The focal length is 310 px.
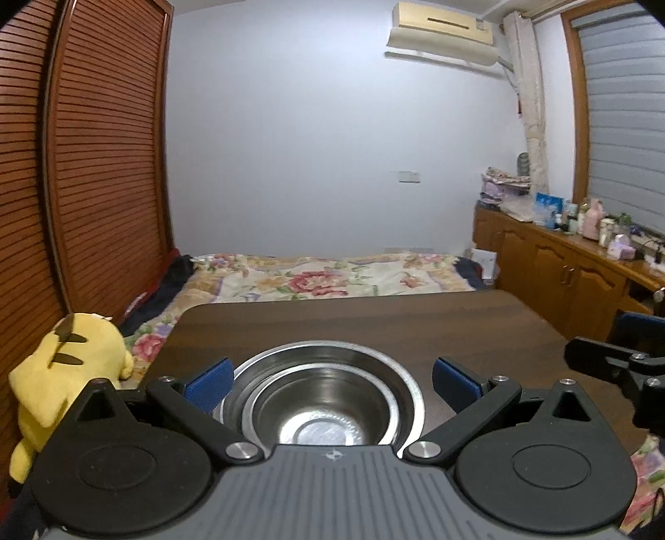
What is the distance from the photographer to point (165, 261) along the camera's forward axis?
122.8cm

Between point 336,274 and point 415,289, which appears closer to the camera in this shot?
point 415,289

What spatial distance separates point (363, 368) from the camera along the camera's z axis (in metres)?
0.289

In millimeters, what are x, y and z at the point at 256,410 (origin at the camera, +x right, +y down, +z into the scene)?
(-69, 104, 247)

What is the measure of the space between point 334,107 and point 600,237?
1.835 metres

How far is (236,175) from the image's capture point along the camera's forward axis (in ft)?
6.530

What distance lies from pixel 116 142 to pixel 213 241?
139.9 cm

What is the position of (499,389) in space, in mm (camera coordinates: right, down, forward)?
(52, 32, 85)

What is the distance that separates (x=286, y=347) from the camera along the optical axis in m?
0.298

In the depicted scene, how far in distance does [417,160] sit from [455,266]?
1006 mm

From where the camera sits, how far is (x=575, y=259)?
117.4cm

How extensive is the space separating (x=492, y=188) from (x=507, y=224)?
1.183 feet

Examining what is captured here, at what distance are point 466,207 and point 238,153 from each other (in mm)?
1730

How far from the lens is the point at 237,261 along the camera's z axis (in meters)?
1.462

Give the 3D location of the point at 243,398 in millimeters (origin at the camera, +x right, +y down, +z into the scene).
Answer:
(-82, 97, 254)

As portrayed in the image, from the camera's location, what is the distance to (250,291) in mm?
1215

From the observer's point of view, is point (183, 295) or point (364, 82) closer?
point (183, 295)

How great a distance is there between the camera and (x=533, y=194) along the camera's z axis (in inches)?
69.60

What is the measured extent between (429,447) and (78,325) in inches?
30.98

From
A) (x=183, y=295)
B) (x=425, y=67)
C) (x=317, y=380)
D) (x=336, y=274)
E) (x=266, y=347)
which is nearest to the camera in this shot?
(x=317, y=380)

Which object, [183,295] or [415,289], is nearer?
[183,295]

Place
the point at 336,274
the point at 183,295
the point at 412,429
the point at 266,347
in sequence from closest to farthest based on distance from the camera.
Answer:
1. the point at 412,429
2. the point at 266,347
3. the point at 183,295
4. the point at 336,274

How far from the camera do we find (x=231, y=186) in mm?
2015
